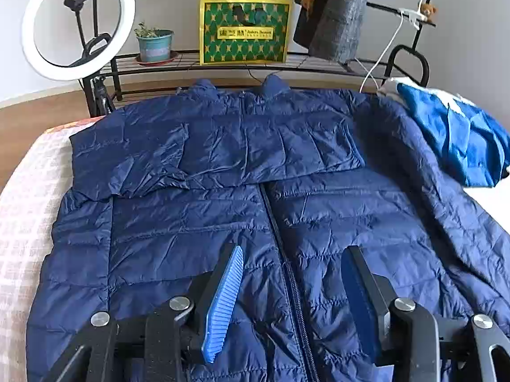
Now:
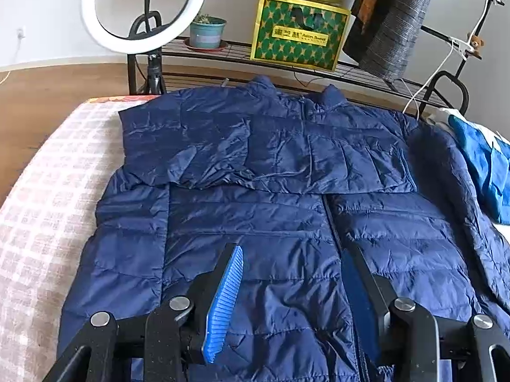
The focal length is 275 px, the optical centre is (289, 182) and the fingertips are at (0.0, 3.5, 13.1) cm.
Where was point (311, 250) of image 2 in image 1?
[244, 240]
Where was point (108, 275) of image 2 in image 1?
[61, 287]
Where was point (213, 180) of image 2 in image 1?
[150, 186]
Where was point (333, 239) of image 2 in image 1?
[269, 227]
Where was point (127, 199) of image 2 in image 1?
[76, 217]
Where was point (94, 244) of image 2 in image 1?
[49, 261]
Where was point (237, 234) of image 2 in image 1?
[170, 234]
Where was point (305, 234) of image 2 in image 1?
[238, 225]
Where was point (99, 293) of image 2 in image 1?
[54, 305]
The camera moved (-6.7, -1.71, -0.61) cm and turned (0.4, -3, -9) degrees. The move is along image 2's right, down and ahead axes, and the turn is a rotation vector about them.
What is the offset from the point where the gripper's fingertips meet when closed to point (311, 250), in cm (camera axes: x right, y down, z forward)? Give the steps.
Match in image 1: (244, 240)
Lens distortion: small
Without the rotation = (244, 240) rotated by (-0.4, 3, 9) degrees = (250, 235)
Disparity in x = 250 - 311 = -61 px
Pixels from centre = 250 - 289 = -39 px
Depth = (focal length * move right - pixels from centre * move ahead) / disparity = (275 * (-6.7) - (-39) * (-0.61)) / (-61) = (-1842.5 - 23.79) / (-61) = -1866.29 / (-61) = 30.6 cm
Right of the camera: about 2.5 cm
Down from the camera: about 7.7 cm
From the fingertips = (right, down, depth) - fingertips = (2.5, 7.7, 30.6) - (0.0, 3.5, 13.1) = (2.5, 4.2, 17.5) cm
Would closing now pinch that exact spot? no
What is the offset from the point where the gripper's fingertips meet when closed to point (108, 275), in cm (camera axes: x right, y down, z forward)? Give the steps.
Match in image 1: (61, 287)
Lens distortion: too large to triangulate
Estimated depth: about 21.8 cm
Right of the camera: about -18.0 cm
Down from the camera: about 9.2 cm
From the fingertips = (right, down, depth) - fingertips = (-18.0, 9.2, 21.8) - (0.0, 3.5, 13.1) = (-18.0, 5.7, 8.7) cm
Would closing now pinch that exact spot? no
